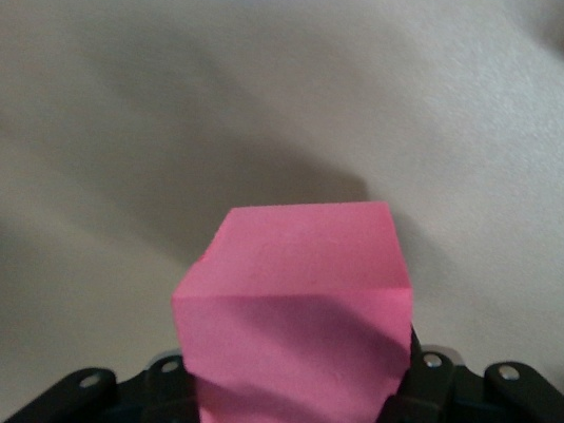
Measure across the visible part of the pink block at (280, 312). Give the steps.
Real span ≈ 5.9 cm
Edge pixels: (174, 312), (411, 312)
Apparent span = 411 - 174 = 237 px
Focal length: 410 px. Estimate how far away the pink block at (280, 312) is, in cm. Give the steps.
Distance = focal length × real span / apparent span = 410 × 5.9 / 237 = 10.2 cm
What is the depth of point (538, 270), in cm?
17.9
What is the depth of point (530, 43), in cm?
15.4
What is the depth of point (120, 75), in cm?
17.3
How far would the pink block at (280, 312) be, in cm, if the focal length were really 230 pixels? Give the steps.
Distance = focal length × real span / apparent span = 230 × 5.9 / 237 = 5.7 cm
